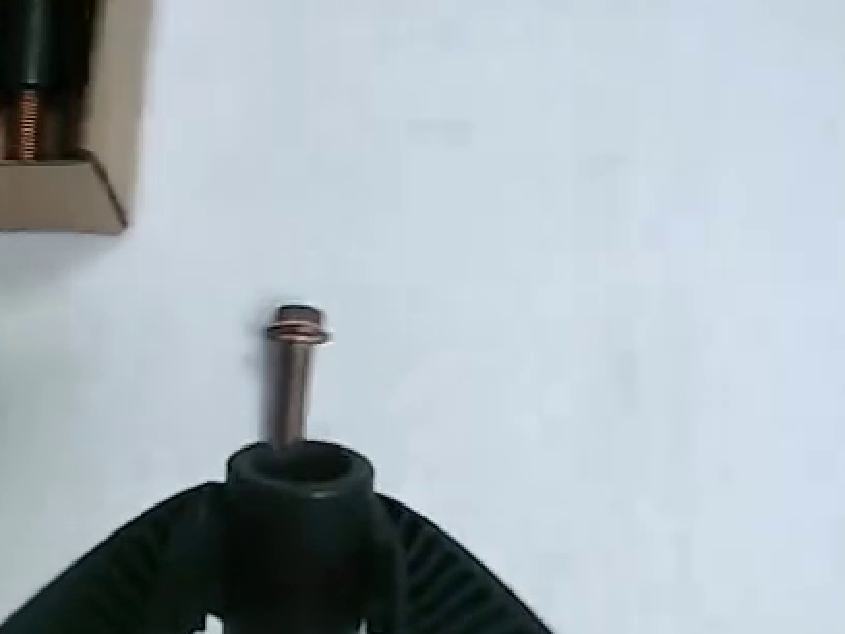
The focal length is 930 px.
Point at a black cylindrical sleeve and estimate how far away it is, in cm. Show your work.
Location: (297, 593)
Edges: (225, 593), (366, 595)
Span in pixels = √((366 − 225)² + (595 − 593)²) = 141 px
Actual span ≈ 1.9 cm
Depth = focal length × actual span ÷ span in pixels = 930 × 1.9 ÷ 141 = 12.5 cm
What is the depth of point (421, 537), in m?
0.124
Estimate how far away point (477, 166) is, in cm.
29.3
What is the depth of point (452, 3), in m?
0.304
